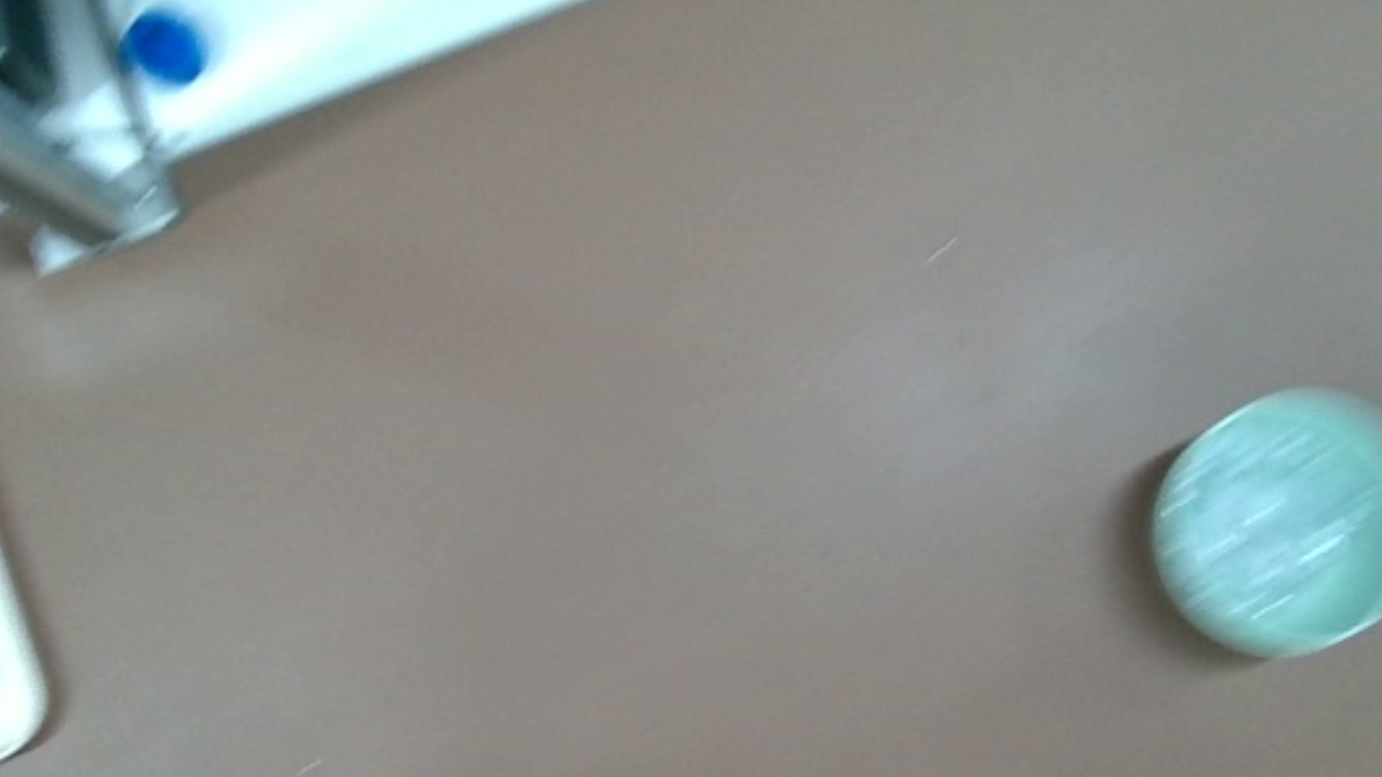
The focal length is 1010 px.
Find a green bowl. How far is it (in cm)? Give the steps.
Location: (1294, 520)
Edge pixels: (1238, 412), (1349, 634)
Span in pixels = √((1349 - 1238)² + (634 - 412)²) = 248 px
Actual span ≈ 13.4 cm
Depth = focal length · actual span / span in pixels = 1010 · 13.4 / 248 = 54.6 cm
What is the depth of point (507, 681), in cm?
58.7
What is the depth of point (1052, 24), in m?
0.602
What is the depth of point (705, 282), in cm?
59.6
